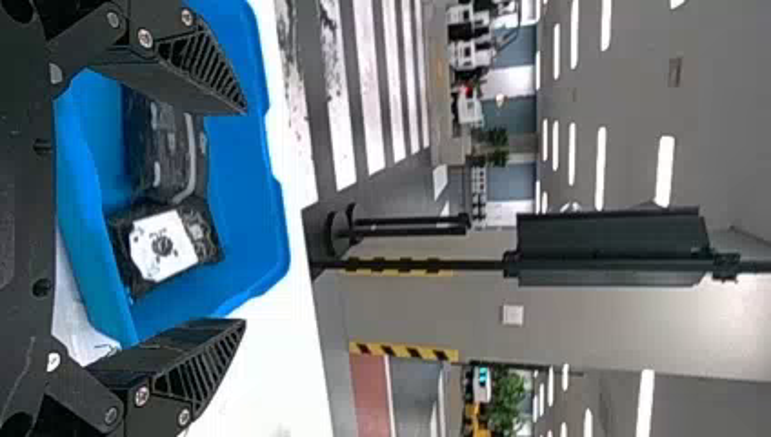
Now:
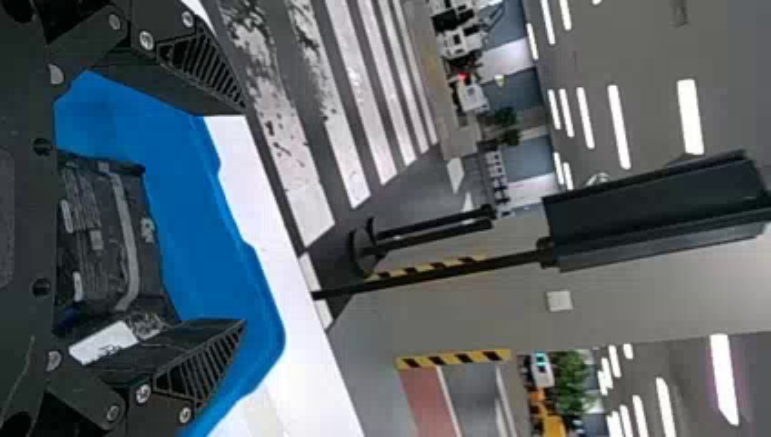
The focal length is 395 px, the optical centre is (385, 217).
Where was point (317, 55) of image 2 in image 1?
[333, 36]
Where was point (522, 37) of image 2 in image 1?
[530, 64]
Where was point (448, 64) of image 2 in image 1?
[454, 74]
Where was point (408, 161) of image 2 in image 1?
[397, 157]
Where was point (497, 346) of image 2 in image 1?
[447, 346]
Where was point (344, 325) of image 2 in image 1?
hidden
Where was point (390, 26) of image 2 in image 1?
[407, 24]
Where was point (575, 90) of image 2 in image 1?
[568, 125]
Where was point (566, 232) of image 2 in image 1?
[532, 248]
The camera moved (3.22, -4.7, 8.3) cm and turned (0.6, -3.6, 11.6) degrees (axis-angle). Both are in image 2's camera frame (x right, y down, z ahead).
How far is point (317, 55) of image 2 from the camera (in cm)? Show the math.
In image 1: (333, 36)
Lens distortion: small
Without the rotation = (333, 36) rotated by (-0.6, 3.6, -11.6) degrees = (324, 54)
Parallax in x = 324 − 317 = 7 px, too small to triangulate
Depth ≈ 268.6 cm
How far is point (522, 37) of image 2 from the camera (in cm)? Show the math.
In image 1: (530, 64)
Lens distortion: small
Without the rotation = (530, 64) rotated by (-0.6, 3.6, -11.6) degrees = (524, 36)
Parallax in x = 524 − 522 = 2 px, too small to triangulate
Depth ≈ 1161.2 cm
